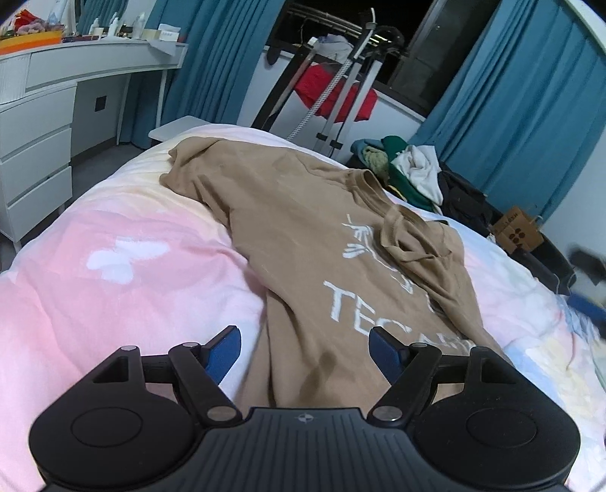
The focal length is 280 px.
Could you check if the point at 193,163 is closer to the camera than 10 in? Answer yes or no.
no
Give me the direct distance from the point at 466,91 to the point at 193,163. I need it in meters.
1.603 m
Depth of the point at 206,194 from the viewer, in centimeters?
30.9 cm
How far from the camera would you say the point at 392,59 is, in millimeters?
1460 mm
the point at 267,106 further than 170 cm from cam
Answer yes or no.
no
